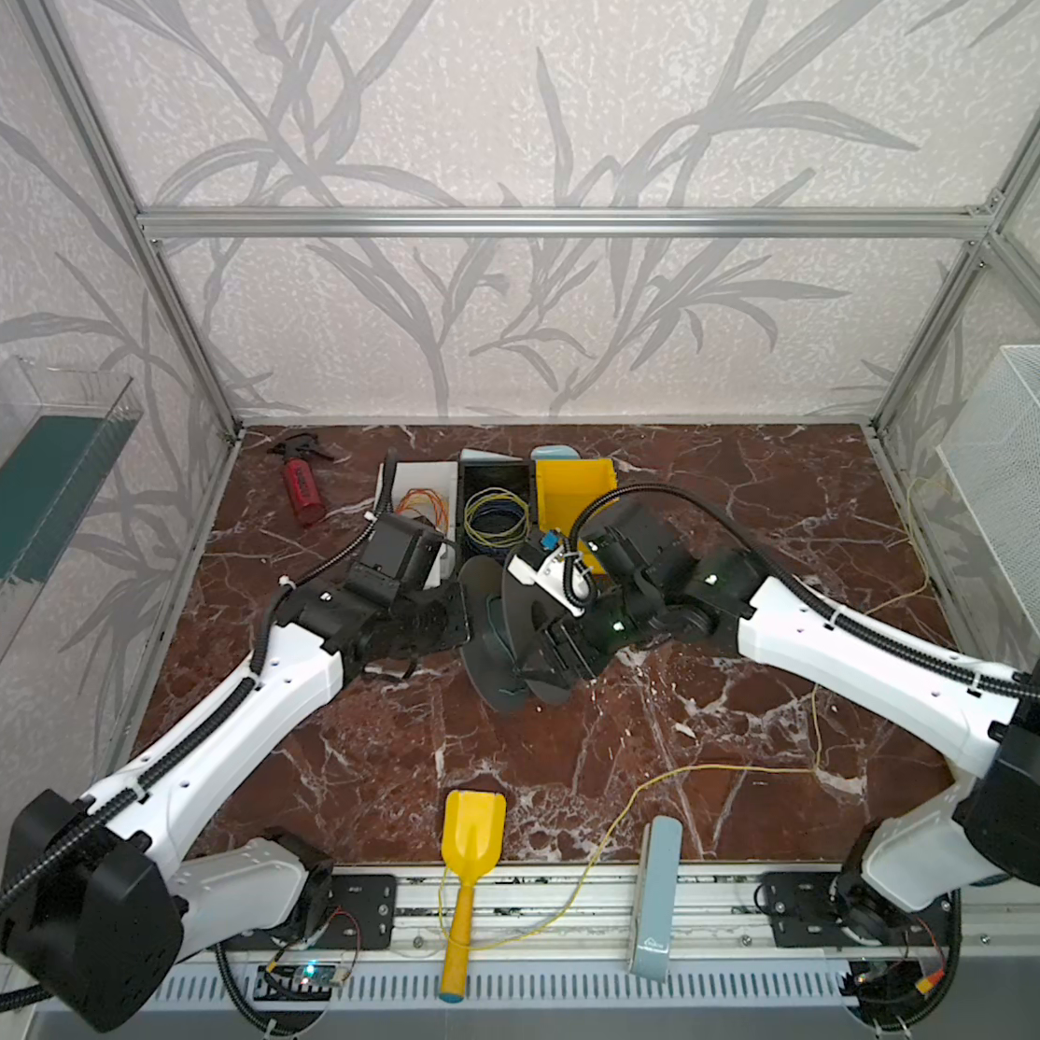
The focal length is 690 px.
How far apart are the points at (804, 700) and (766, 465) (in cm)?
42.1
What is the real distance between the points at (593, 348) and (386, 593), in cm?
68.6
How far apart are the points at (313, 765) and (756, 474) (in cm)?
81.4
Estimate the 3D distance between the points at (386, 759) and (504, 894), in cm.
21.2
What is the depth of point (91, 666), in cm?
89.8
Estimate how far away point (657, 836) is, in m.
0.748
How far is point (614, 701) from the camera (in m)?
0.913
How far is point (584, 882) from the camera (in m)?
0.781
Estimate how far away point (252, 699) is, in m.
0.488
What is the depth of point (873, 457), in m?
1.202
